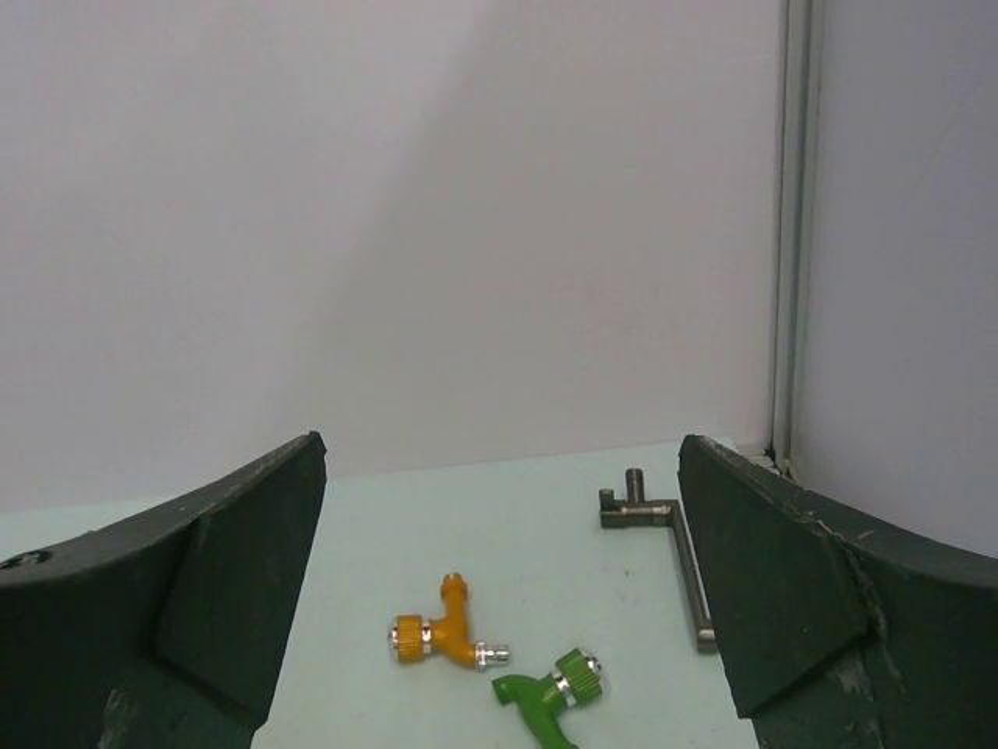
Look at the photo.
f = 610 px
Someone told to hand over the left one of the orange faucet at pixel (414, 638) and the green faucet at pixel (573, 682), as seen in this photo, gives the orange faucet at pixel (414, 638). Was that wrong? no
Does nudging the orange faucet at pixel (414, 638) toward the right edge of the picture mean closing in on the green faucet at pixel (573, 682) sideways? yes
